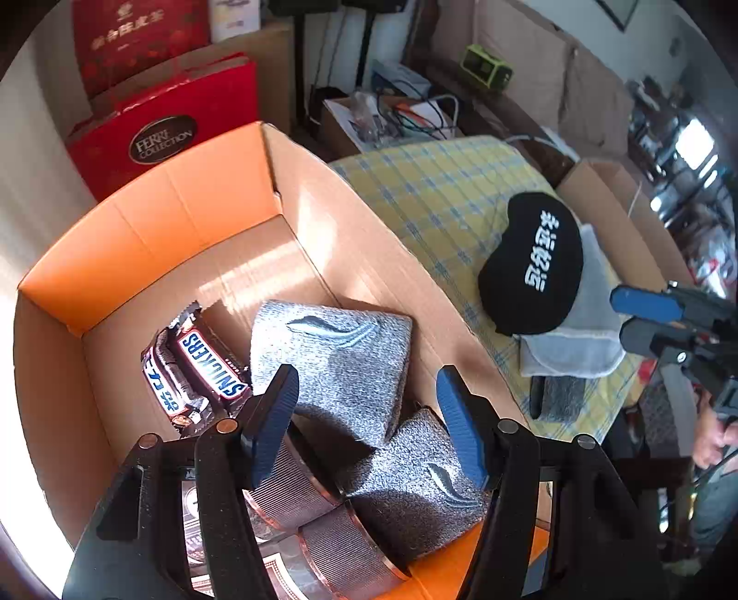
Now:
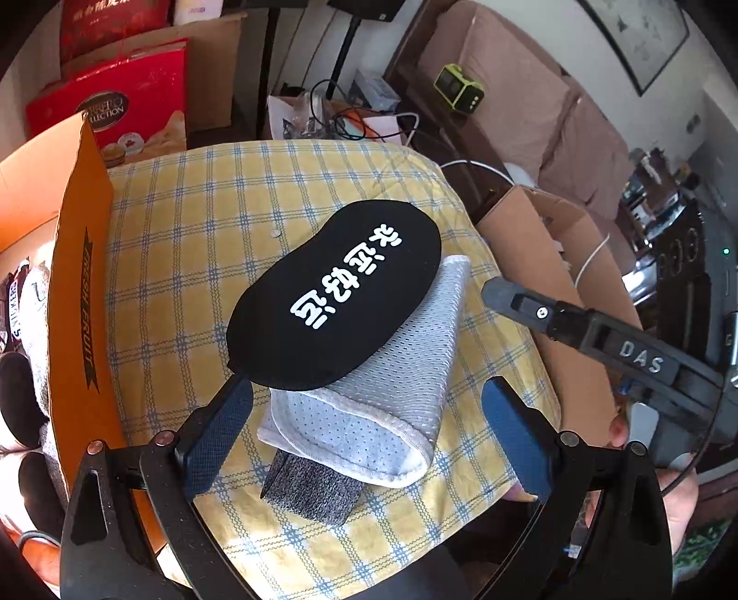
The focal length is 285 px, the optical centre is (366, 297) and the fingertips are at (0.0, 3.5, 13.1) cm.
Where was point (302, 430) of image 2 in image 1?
[551, 358]
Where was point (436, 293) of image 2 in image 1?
[587, 252]
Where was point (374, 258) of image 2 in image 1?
[551, 237]
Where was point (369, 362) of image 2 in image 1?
[575, 303]
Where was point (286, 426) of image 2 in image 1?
[542, 358]
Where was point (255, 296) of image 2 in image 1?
[495, 277]
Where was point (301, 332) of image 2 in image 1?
[537, 294]
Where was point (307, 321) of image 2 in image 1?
[536, 287]
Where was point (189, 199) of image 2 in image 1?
[376, 207]
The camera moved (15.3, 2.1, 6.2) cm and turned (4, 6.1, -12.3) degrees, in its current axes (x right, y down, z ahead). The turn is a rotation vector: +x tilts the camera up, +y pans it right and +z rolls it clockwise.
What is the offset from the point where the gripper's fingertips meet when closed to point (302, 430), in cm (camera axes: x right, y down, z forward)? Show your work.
Same point in image 1: (551, 358)
Lens distortion: too large to triangulate
Depth ≈ 14.4 cm
Right of the camera ≈ -3.6 cm
Down from the camera ≈ 7.4 cm
Offset = (right, down, depth) − fingertips = (-3.6, 7.4, 14.4) − (0.0, 3.5, 13.1) = (-3.6, 3.9, 1.3) cm
If I closed now, would that point be between the fingertips? no
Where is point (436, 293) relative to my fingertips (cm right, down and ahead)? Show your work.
Same point in image 1: (587, 252)
Lens distortion: too large to triangulate
Depth ≈ 18.8 cm
Right of the camera = (x − centre x) × depth ÷ focal length = (436 − 366) × 18.8 ÷ 285 = 4.6 cm
Down from the camera = (y − centre y) × depth ÷ focal length = (293 − 297) × 18.8 ÷ 285 = -0.3 cm
Offset = (right, down, depth) − fingertips = (4.6, -0.3, 18.8) − (0.0, 3.5, 13.1) = (4.6, -3.8, 5.7) cm
If I closed now, would that point be between the fingertips? no
